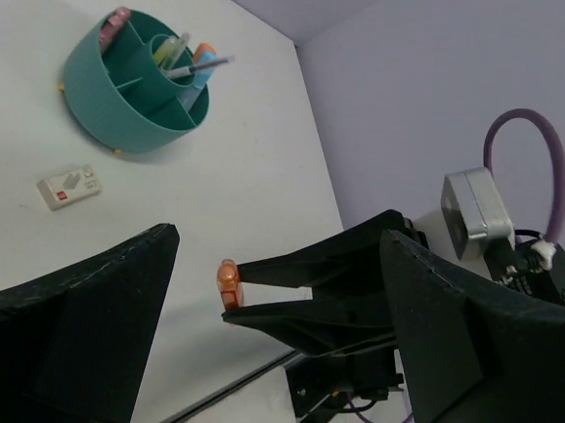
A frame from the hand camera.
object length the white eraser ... 5.3 cm
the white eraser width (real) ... 3.1 cm
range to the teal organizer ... 36.7 cm
